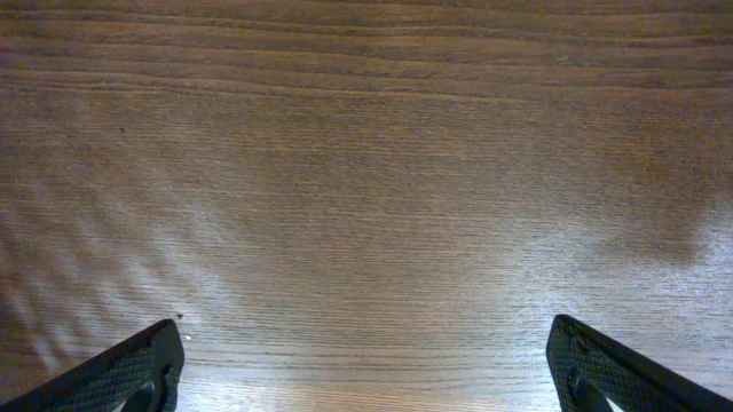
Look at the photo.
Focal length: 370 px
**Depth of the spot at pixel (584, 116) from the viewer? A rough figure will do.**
6 inches

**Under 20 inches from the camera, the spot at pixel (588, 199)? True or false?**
true

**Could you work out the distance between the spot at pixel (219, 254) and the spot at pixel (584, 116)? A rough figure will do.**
7 inches

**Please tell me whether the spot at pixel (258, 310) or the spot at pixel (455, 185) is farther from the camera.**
the spot at pixel (258, 310)

